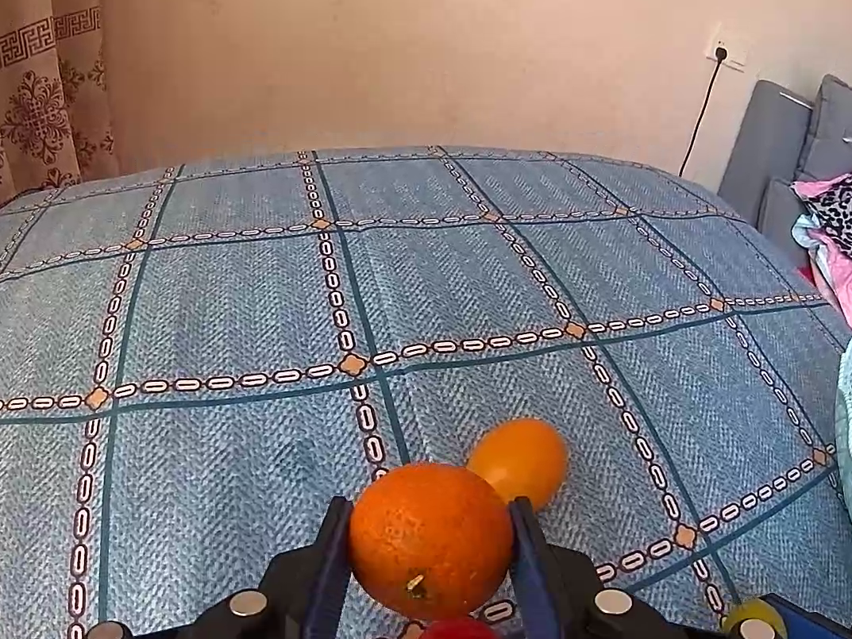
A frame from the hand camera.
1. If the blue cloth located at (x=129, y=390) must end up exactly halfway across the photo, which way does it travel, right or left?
right
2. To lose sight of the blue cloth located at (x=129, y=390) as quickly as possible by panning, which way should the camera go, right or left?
right
